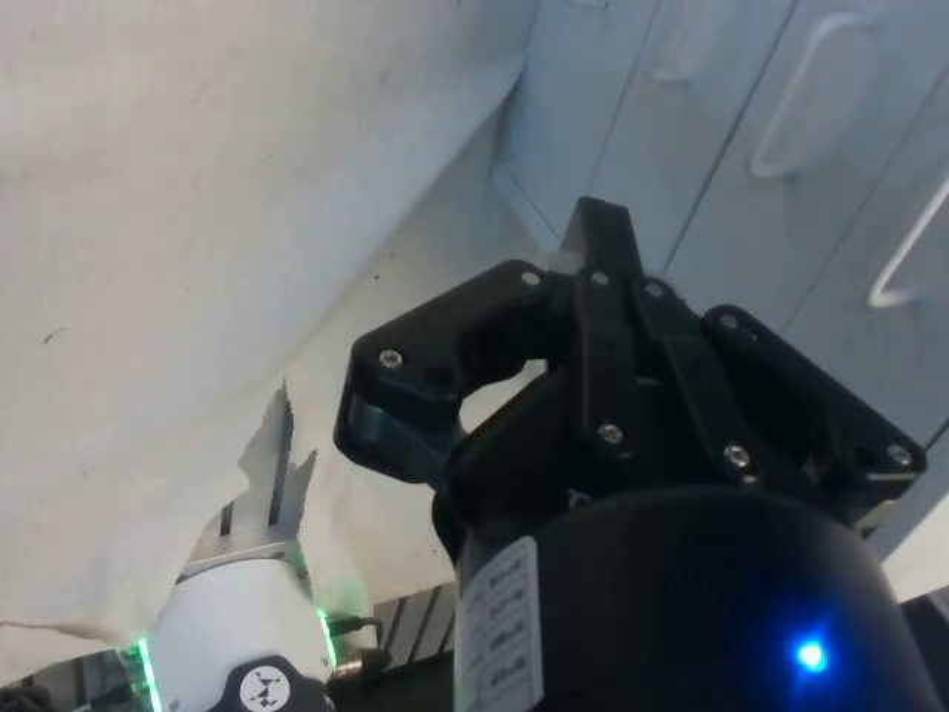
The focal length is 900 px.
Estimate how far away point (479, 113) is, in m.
0.528
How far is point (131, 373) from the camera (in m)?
0.575
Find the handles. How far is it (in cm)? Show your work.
Pixel: (801, 91)
Opposite edges: (785, 84), (854, 116)
Apparent size = sqrt((854 - 785)^2 + (116 - 84)^2) = 76 px
True size ≈ 2.8 cm
Depth = focal length * true size / apparent size = 900 * 2.8 / 76 = 33.2 cm
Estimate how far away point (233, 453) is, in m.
0.660
